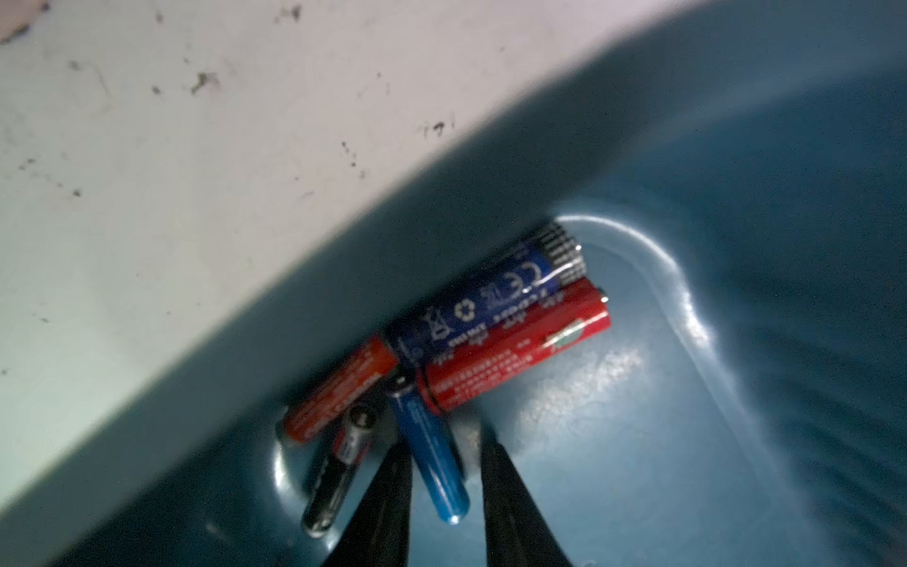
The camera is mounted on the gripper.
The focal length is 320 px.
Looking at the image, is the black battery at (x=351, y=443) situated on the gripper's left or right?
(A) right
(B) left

B

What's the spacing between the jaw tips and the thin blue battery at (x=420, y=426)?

0.8 in.

